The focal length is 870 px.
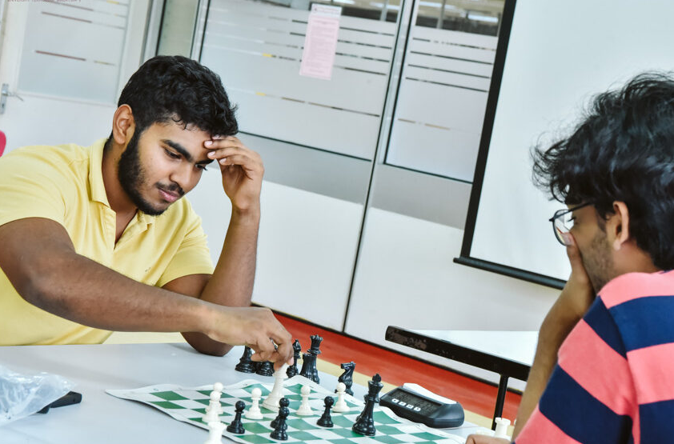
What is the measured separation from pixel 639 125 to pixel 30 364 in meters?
1.19

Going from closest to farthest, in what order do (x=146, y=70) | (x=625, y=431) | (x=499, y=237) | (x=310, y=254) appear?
(x=625, y=431)
(x=146, y=70)
(x=499, y=237)
(x=310, y=254)

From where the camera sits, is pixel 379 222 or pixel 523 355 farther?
pixel 379 222

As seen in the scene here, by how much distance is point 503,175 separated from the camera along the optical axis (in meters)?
4.58

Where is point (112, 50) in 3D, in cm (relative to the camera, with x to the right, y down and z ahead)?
(-158, -121, 617)

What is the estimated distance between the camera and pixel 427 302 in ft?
16.2

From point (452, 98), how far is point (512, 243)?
1.00m

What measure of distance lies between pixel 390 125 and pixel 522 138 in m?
0.99

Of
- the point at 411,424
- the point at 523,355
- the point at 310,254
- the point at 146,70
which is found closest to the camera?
the point at 411,424

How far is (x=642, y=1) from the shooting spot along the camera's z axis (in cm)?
418

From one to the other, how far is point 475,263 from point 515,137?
0.71 metres

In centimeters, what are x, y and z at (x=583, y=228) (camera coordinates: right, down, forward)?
(31, 1, 110)

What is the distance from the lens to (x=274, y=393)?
5.46 ft

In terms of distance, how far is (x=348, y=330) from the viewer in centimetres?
528

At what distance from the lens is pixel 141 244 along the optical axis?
2.14m

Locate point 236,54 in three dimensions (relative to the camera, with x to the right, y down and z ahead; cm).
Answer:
(-69, -116, 601)

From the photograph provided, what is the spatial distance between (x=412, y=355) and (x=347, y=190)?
3.60 ft

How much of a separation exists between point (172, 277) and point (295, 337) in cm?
285

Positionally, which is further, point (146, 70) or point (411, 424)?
point (146, 70)

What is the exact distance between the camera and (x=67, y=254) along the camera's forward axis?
1.68 meters

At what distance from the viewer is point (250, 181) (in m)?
2.25

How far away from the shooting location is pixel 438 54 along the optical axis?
5108mm

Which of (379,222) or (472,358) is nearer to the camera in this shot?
(472,358)
